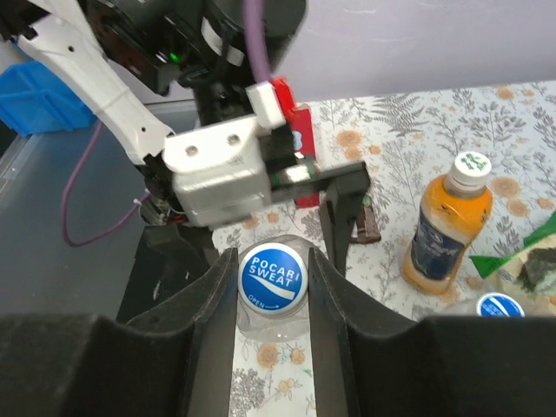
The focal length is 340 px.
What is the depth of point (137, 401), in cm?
3.0
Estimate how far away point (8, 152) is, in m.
0.82
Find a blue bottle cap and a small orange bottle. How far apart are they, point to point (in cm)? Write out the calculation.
Blue bottle cap: pixel (495, 304), depth ≈ 23.1 cm
Small orange bottle: pixel (456, 203), depth ≈ 30.6 cm
Gap in the image plane ≈ 7.2 cm
Depth gap = 30.6 - 23.1 = 7.5 cm
Distance = √(gap in the image plane² + depth gap²) = √(7.2² + 7.5²) = 10.4 cm
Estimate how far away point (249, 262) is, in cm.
12.5
